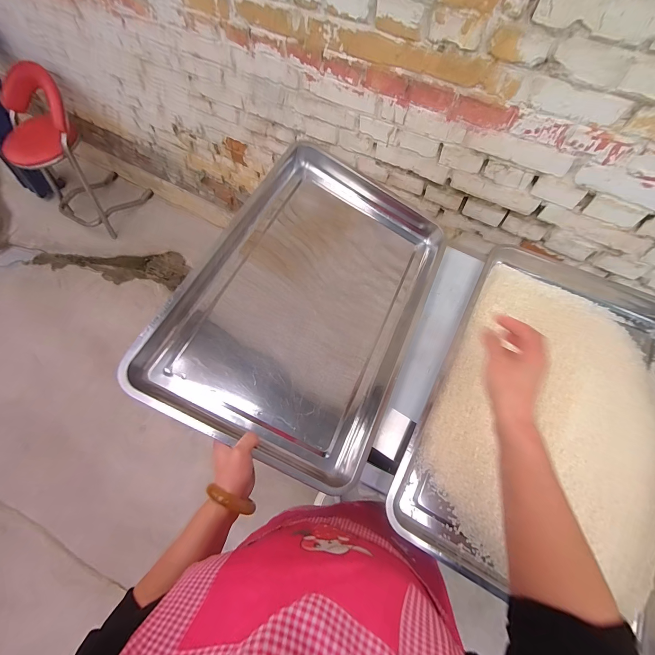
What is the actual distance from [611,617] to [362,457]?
300mm

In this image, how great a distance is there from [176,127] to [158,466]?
161.7cm

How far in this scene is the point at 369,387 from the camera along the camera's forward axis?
570 mm

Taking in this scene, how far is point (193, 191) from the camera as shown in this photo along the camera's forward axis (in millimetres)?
1841

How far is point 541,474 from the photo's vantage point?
0.317 meters

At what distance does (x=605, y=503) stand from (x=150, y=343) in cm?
72.6

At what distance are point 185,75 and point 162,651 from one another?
60.91 inches

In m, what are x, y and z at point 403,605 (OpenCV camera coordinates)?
(0.061, 0.224, 0.246)

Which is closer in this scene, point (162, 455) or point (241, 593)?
point (241, 593)

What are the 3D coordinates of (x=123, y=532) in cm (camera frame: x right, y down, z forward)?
(-93.9, 94.4, 140.8)

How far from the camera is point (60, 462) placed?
5.069ft

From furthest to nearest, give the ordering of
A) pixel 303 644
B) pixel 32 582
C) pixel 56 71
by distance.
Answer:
pixel 56 71 → pixel 32 582 → pixel 303 644

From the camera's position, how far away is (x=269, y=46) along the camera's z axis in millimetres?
878

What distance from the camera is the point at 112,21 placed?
1116 millimetres

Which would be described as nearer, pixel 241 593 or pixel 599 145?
pixel 241 593

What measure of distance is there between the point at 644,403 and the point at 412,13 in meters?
0.891

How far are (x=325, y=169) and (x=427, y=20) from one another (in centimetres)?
36.8

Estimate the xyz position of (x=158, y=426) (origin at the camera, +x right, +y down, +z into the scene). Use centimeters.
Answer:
(-83.4, 49.0, 151.0)

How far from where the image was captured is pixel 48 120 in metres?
1.598

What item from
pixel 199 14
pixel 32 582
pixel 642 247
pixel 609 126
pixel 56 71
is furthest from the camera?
pixel 56 71

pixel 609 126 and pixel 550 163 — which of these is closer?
pixel 609 126

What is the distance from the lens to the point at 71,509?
145.1 centimetres

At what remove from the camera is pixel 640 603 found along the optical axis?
42.5 cm
